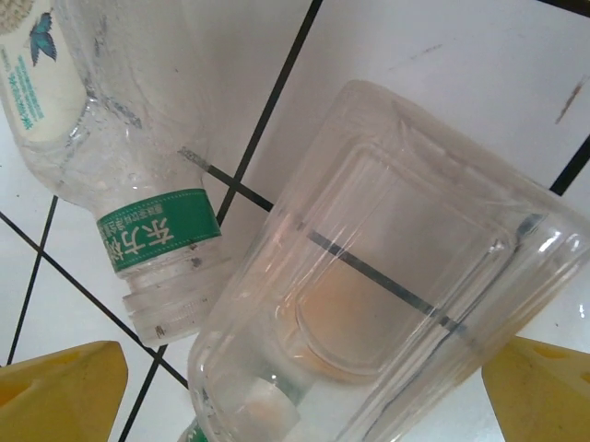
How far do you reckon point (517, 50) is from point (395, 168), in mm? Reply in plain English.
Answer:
Estimated: 49 millimetres.
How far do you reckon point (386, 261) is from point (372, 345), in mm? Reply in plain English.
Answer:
Estimated: 33 millimetres.
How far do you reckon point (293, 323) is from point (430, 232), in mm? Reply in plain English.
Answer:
Estimated: 62 millimetres.
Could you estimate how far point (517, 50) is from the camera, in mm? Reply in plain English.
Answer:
It's 109 millimetres away.
